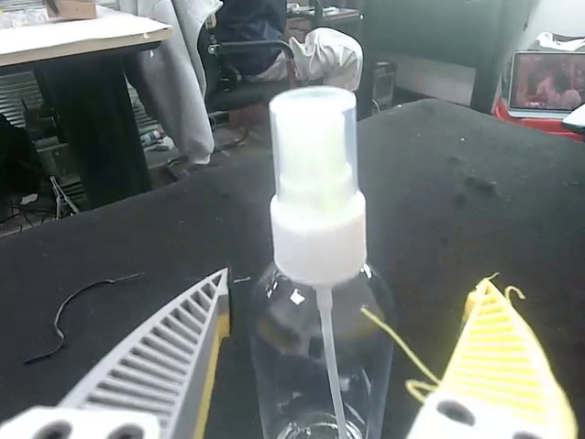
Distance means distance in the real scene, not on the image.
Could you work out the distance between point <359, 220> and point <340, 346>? 33 mm
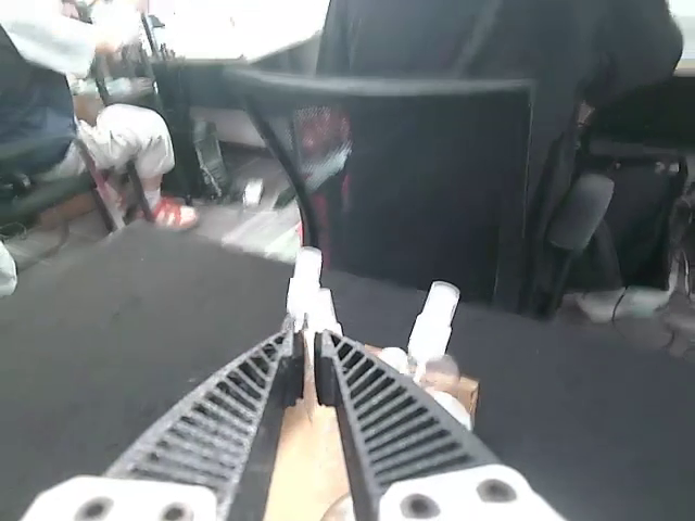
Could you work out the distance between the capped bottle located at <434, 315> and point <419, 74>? 454 mm
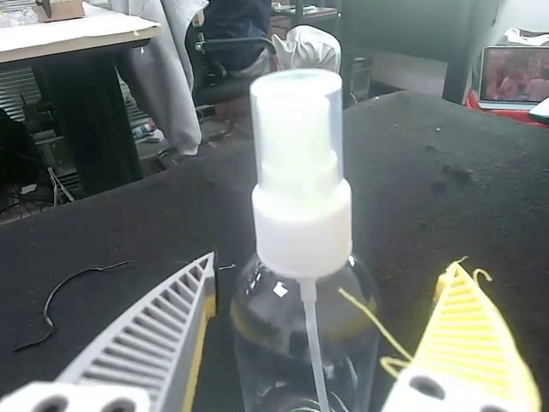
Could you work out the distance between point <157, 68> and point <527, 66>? 1368 mm
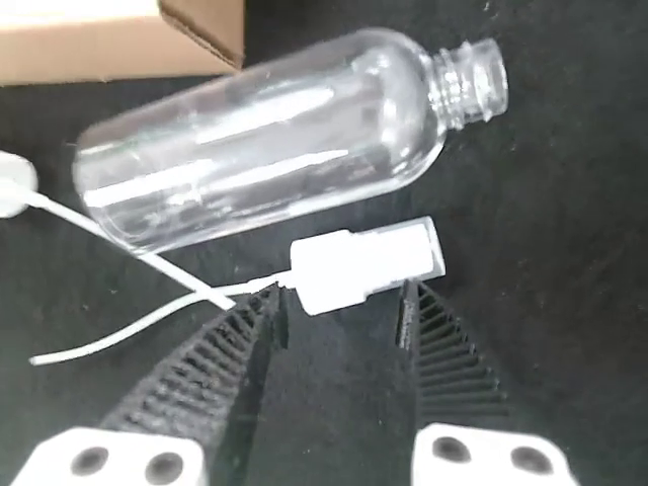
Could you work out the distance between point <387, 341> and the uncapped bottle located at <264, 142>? 76 mm
